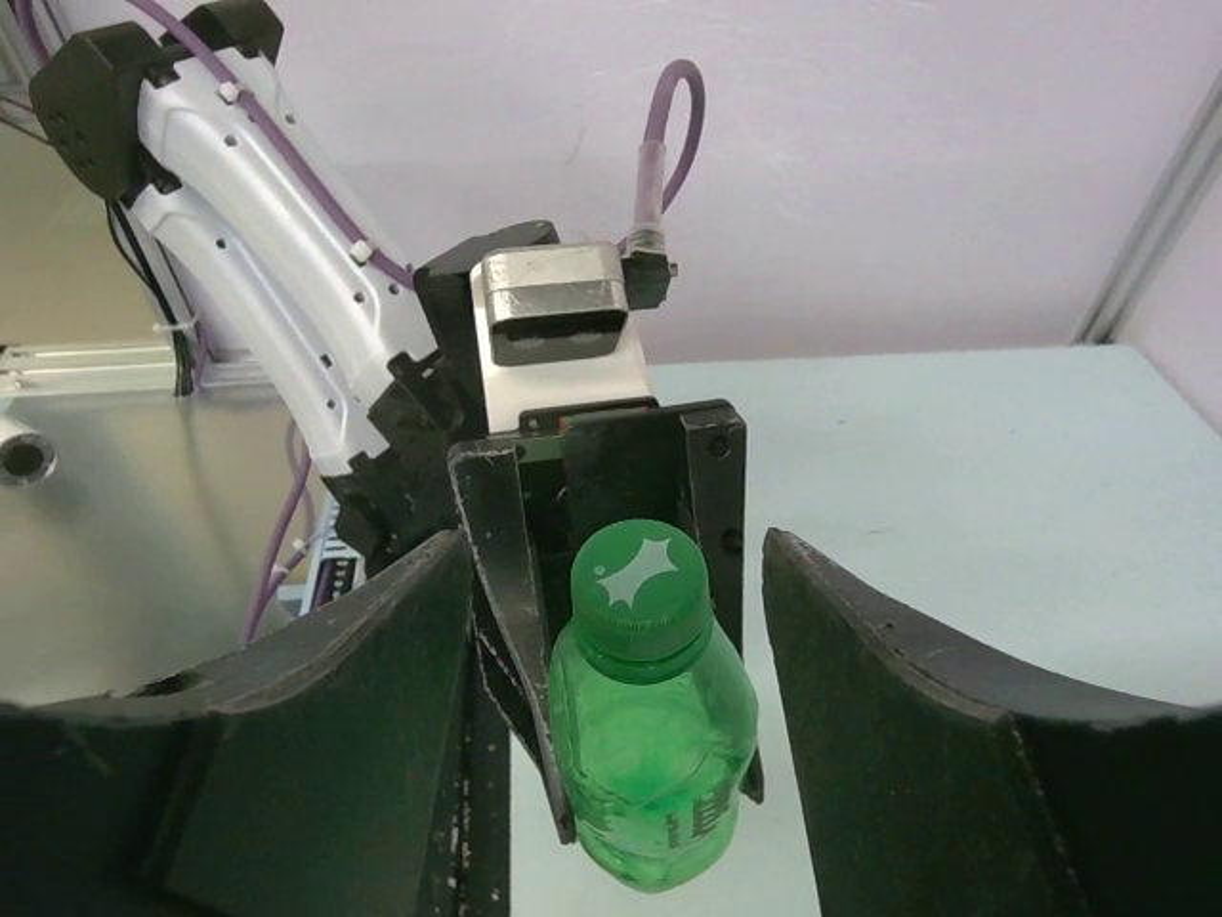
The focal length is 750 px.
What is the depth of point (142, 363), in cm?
76.7
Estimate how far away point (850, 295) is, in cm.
82.5
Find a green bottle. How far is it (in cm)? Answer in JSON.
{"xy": [655, 711], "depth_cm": 17.5}
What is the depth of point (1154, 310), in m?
0.811
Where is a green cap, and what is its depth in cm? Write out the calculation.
Pixel: (642, 606)
Edge pixels: (636, 520), (645, 661)
Size in the image = sqrt((645 - 636)^2 + (661 - 520)^2) = 141 px
Actual size ≈ 3.0 cm
Distance = focal length * actual size / size in the image = 750 * 3.0 / 141 = 16.0 cm
